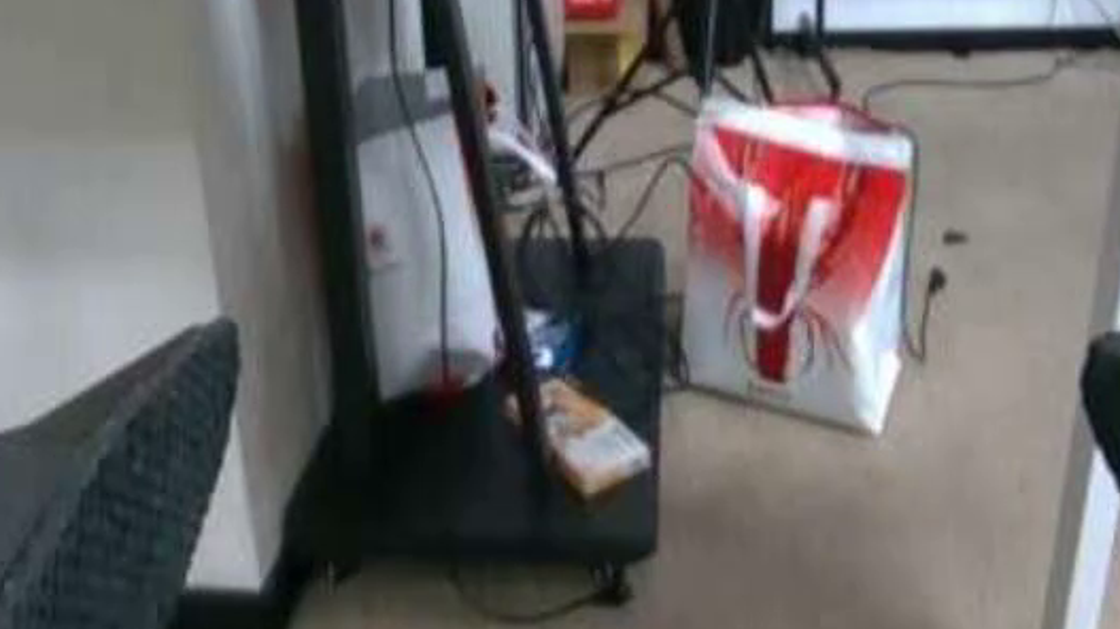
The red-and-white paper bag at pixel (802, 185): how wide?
28 centimeters
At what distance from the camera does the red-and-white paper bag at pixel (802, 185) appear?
130 centimeters
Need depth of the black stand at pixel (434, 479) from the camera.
117 centimeters
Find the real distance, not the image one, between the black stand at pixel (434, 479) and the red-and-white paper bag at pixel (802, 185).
53 centimeters
